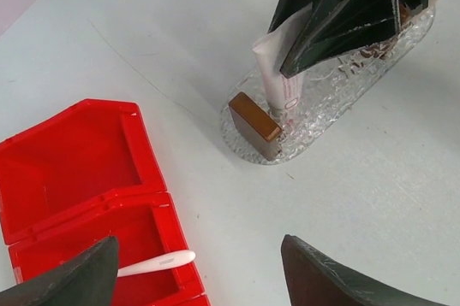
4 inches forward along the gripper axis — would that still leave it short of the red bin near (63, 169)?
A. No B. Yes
B. Yes
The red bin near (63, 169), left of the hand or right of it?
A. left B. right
A. left
